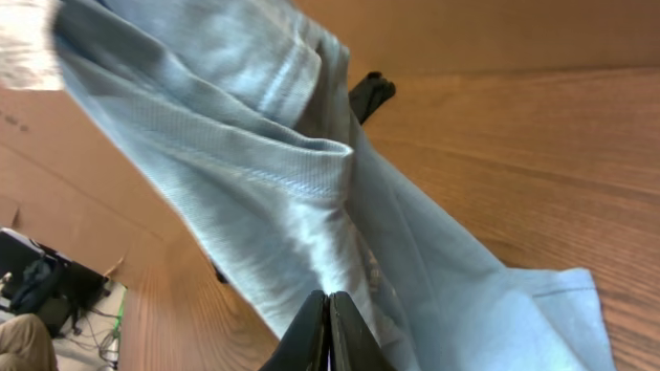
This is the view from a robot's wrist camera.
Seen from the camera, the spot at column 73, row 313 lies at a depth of 344.0 cm.
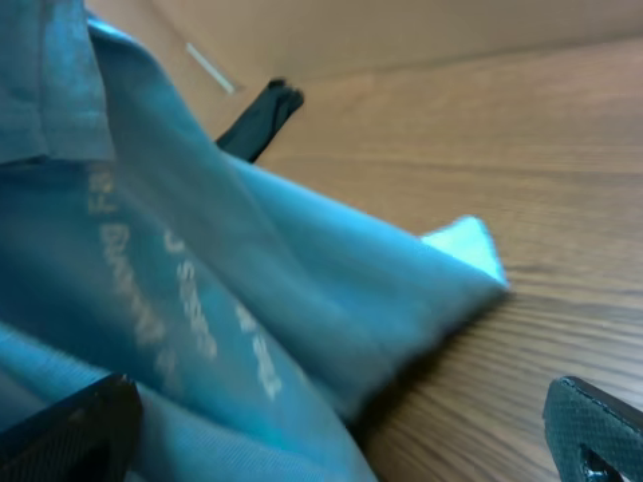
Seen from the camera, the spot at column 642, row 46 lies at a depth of 38.3 cm.
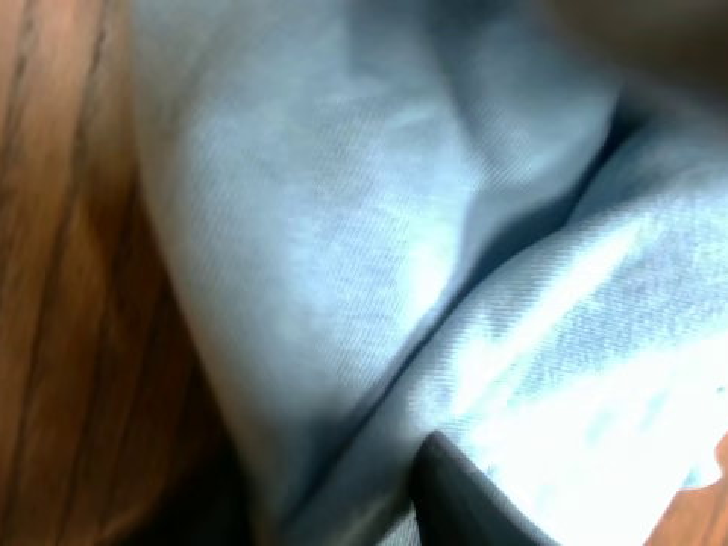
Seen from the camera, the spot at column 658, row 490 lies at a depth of 14.2 cm.
